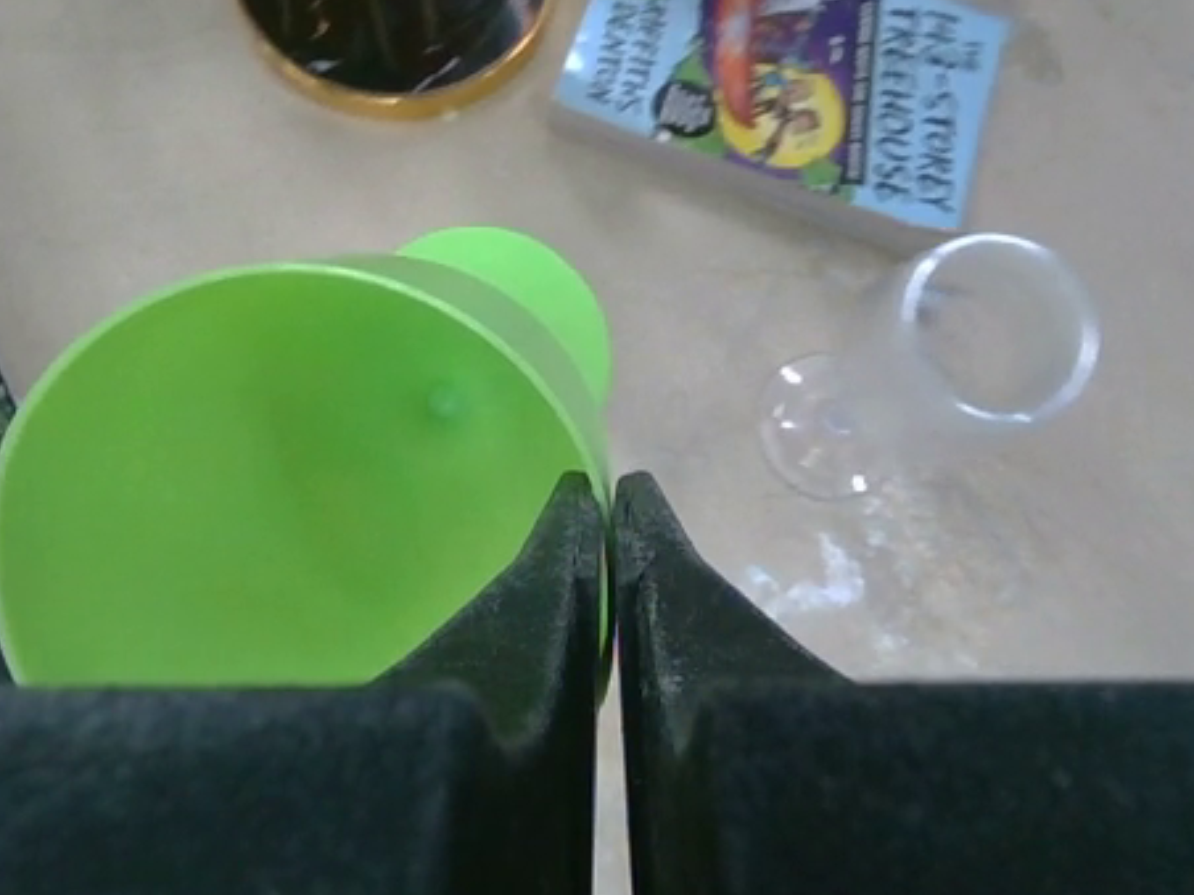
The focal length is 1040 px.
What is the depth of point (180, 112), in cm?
48.7
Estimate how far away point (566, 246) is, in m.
0.49
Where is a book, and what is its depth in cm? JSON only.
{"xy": [817, 83], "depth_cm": 49.7}
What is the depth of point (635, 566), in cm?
10.5
